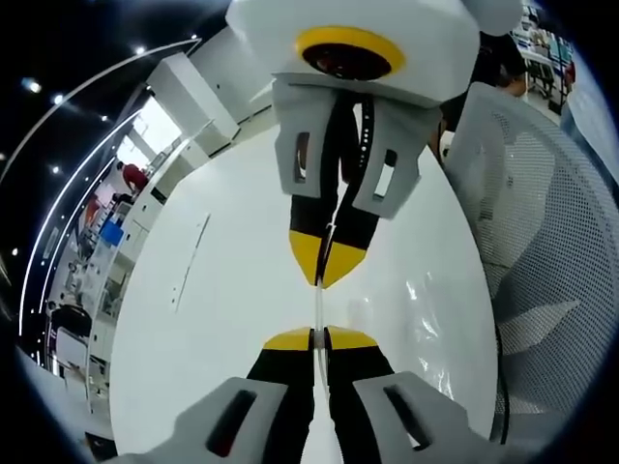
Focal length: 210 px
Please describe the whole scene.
Two grey and black grippers with yellow tips face each other above a white tabletop, with a slender pale object between them. A grey mesh object stands on the right, and a thin strip lies on the table to the left. The background shows a room with people, counters and ceiling lights.
the depth at the spot at pixel (x=411, y=358)?
About 176 mm from the camera.
Is the white table at (x=222, y=319) more distant from the camera than 250 mm? Write 1 for yes and 0 for no.
1
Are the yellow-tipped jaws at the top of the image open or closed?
Nearly closed
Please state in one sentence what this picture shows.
The picture shows a wide-angle view of two yellow-tipped grippers handling a slender pale item over a white table in a busy indoor workspace.
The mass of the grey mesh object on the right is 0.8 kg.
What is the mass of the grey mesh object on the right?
The mass of the grey mesh object is 0.8 kg.
